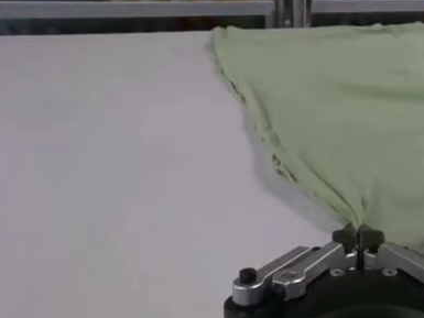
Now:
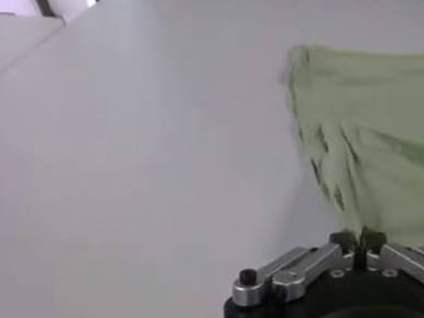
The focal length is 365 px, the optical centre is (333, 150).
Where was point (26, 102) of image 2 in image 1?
out of view
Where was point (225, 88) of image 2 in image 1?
out of view
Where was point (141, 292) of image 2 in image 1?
out of view
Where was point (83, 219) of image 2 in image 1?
out of view
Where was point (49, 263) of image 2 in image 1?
out of view
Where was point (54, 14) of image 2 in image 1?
out of view
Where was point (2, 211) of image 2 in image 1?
out of view
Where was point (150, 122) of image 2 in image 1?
out of view
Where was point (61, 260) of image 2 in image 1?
out of view
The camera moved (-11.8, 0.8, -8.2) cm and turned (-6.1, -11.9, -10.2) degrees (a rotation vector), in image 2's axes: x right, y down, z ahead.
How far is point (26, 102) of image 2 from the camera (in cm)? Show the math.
Same point in image 1: out of view, so can't triangulate
Depth ≈ 33.4 cm
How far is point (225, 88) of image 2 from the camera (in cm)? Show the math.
Same point in image 1: out of view, so can't triangulate
Depth ≈ 38.0 cm
